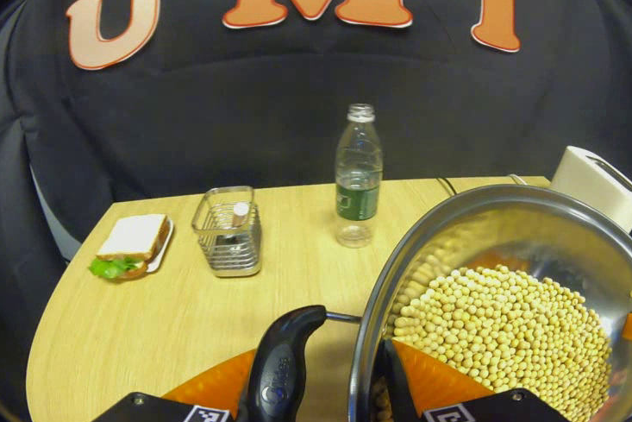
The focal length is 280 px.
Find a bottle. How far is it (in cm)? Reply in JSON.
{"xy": [359, 158], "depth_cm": 32.5}
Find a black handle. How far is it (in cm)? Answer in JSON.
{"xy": [275, 387], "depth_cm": 8.5}
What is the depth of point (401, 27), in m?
0.390
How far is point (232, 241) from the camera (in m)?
0.346
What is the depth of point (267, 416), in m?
0.071
